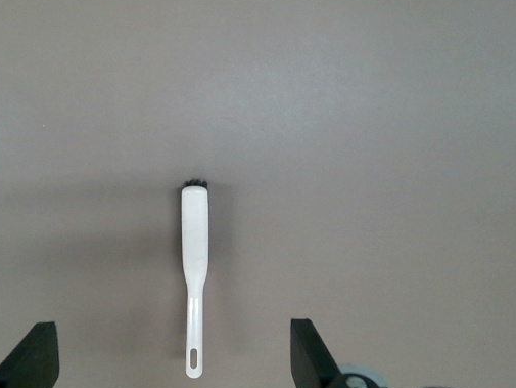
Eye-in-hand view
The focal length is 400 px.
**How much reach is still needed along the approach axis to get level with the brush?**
41.7 centimeters

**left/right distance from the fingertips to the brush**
Right 0.6 centimeters

